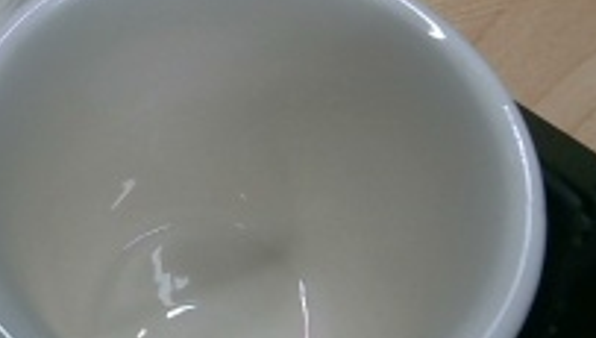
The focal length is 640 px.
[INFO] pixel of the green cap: Not found.
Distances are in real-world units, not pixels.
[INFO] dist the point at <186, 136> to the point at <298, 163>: 1.9 centimetres.
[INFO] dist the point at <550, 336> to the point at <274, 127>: 4.9 centimetres.
